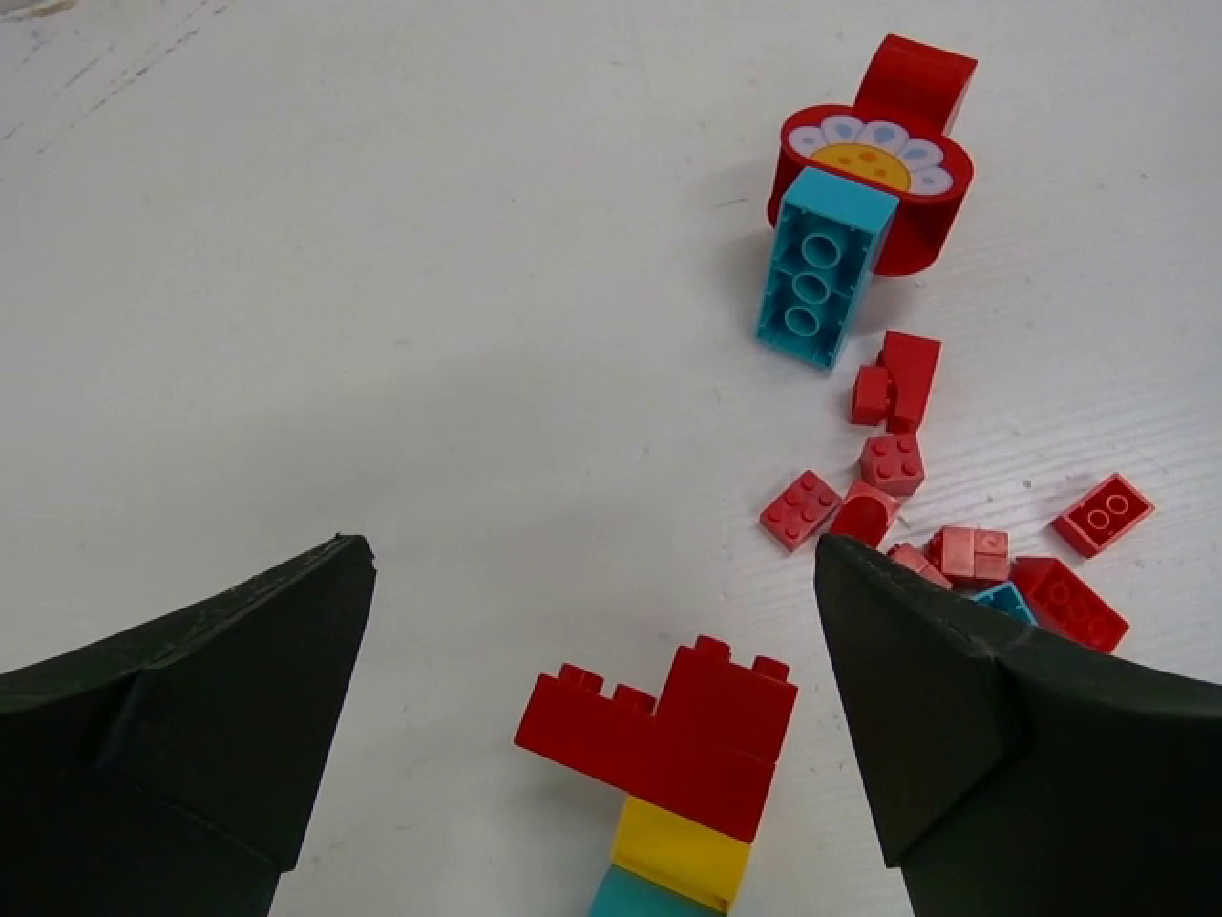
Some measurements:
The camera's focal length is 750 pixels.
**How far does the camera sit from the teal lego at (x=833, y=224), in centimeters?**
I'd say 23.0 centimeters.

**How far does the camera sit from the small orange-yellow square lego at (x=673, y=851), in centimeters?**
I'd say 17.7 centimeters.

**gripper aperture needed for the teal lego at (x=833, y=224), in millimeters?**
33 millimeters wide.

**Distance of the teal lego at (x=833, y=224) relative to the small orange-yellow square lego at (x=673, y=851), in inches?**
They're about 7.2 inches apart.

